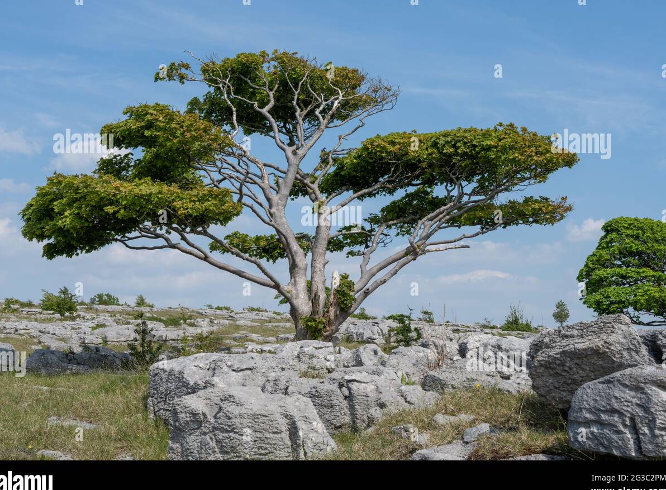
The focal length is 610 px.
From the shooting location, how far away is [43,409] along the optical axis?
1110cm

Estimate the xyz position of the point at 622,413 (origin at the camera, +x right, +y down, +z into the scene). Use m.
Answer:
(2.93, 1.70, 6.13)

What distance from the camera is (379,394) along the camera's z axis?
9713mm

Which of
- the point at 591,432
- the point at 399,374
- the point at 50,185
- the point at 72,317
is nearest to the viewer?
the point at 591,432

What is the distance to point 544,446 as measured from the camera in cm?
720

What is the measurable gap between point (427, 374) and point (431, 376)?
229 mm

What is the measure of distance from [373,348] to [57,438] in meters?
6.61

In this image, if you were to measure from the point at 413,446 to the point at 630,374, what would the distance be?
291 cm

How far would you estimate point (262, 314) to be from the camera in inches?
1585

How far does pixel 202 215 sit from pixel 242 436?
42.7ft

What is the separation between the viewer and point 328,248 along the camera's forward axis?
25.4 metres

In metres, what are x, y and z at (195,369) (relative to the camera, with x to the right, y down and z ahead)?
(-2.36, 2.15, 10.45)

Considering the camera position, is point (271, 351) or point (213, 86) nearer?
point (271, 351)

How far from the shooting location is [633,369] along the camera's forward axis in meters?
6.34

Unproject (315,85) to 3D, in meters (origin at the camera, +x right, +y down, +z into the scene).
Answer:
(-0.72, -6.70, 25.46)

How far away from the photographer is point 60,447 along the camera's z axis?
29.0ft

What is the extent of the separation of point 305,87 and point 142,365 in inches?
554

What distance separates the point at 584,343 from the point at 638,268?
15.9 meters

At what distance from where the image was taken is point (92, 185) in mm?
17725

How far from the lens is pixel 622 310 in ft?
67.8

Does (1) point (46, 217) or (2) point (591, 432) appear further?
(1) point (46, 217)

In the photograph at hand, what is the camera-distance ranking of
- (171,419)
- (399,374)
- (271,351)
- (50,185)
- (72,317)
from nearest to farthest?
1. (171,419)
2. (399,374)
3. (271,351)
4. (50,185)
5. (72,317)
